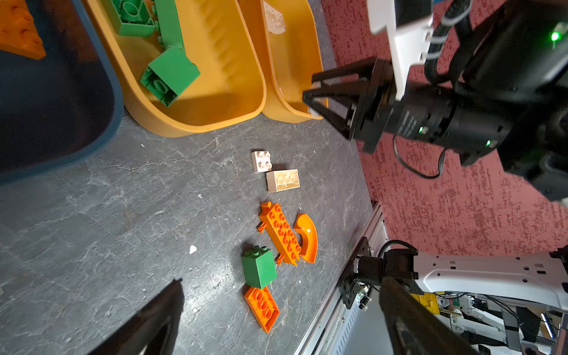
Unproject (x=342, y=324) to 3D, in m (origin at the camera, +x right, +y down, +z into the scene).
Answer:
(0.138, 0.315, 0.449)

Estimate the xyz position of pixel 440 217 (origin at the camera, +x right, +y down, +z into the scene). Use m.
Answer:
(0.528, 0.130, 0.662)

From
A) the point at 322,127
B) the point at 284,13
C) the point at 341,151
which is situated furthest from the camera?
the point at 341,151

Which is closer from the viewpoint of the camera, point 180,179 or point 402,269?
point 180,179

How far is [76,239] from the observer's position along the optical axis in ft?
0.55

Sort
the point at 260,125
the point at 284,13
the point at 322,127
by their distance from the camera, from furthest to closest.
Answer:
the point at 322,127 > the point at 284,13 > the point at 260,125

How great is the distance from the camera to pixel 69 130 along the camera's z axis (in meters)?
0.17

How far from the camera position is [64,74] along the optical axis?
170 millimetres

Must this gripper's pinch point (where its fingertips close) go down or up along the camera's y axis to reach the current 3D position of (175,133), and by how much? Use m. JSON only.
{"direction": "up", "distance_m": 0.091}

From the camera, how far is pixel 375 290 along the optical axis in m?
0.60

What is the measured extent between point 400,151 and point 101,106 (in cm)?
74.3

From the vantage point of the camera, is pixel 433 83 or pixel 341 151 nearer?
pixel 433 83

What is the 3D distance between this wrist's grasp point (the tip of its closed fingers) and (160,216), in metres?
0.18

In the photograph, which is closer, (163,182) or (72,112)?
(72,112)

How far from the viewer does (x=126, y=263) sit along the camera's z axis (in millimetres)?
190

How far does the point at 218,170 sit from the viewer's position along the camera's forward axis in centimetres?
27.6

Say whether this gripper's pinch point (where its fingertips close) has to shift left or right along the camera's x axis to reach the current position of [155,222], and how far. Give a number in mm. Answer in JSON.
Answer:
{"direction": "left", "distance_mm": 134}

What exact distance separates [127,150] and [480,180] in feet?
2.69

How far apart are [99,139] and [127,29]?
0.445 feet

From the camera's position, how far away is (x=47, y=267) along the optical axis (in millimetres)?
154

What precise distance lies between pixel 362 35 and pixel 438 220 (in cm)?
62.2

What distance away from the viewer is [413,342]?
7.6cm

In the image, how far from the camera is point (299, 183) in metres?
0.41

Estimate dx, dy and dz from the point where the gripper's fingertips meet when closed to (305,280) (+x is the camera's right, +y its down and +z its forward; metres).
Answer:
(0.046, 0.137, 0.287)

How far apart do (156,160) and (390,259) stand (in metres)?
0.49

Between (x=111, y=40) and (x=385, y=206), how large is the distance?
2.709ft

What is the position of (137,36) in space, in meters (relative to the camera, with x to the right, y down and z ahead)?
(-0.156, -0.142, 0.215)
